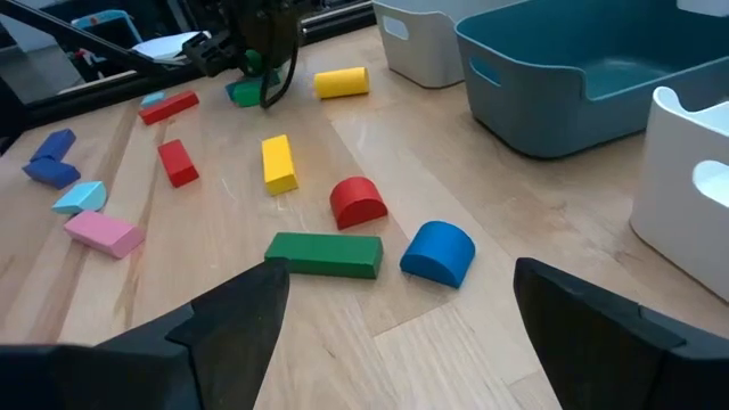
How would the fingertips need to move, in centimetres along the camera axes x forward, y left, z up, to reach the green bar? Give x, y, z.
(12.1, 3.6, -1.1)
